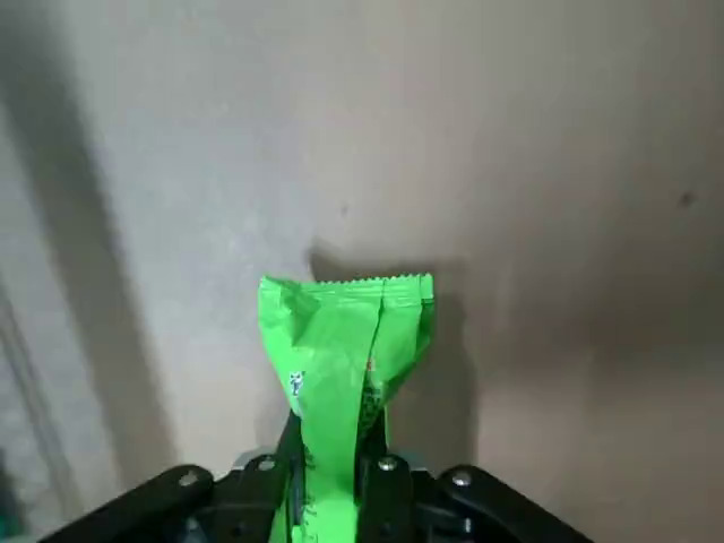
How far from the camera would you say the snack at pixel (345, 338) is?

12.6 centimeters

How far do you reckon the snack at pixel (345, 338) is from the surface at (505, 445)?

8.4 centimeters

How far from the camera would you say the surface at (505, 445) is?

16.4 centimeters

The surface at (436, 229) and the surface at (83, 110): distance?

14.7 centimeters

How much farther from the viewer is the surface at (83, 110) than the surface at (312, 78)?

3.0 centimeters

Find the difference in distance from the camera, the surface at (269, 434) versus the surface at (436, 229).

5.2 centimeters

